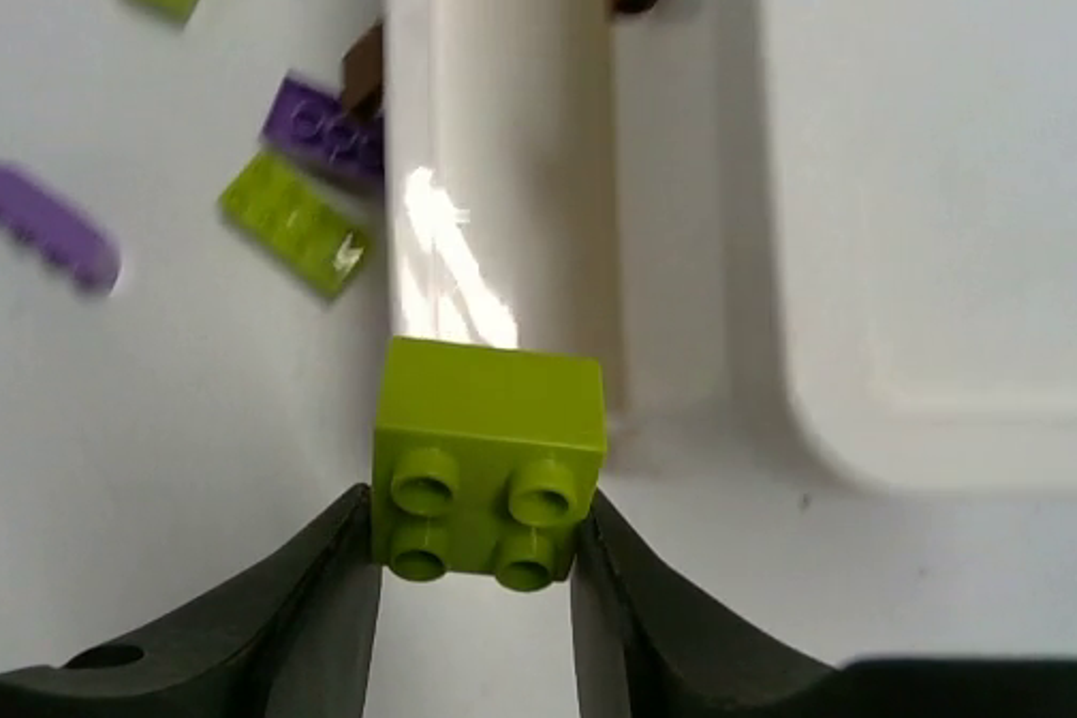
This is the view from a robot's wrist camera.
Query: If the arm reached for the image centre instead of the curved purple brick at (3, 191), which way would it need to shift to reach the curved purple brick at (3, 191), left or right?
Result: left
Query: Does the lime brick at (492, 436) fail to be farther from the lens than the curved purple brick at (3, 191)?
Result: yes
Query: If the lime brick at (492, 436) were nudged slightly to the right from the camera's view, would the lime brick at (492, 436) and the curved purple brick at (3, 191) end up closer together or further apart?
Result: further apart
